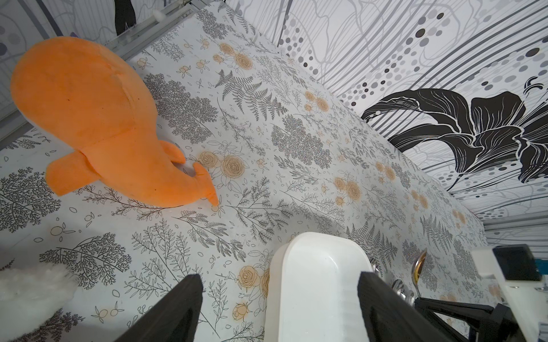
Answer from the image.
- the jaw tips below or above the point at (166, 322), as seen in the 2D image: above
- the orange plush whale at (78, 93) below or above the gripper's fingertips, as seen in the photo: above
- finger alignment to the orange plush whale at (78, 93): left 185 millimeters and up 68 millimeters
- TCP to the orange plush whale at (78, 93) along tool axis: 130 millimeters
